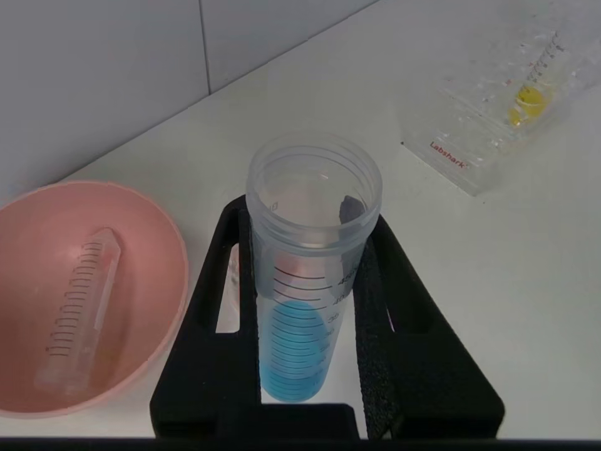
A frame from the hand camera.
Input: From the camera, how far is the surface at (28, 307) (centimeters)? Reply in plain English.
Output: Approximately 27.2 cm.
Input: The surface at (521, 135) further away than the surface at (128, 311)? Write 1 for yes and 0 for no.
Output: 1
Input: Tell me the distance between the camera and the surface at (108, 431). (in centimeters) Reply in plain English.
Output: The depth is 26.4 cm.
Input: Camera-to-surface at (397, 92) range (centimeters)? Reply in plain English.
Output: Close to 45.4 cm.
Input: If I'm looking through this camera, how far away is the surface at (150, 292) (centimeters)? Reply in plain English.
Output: It's roughly 29.0 cm from the lens.
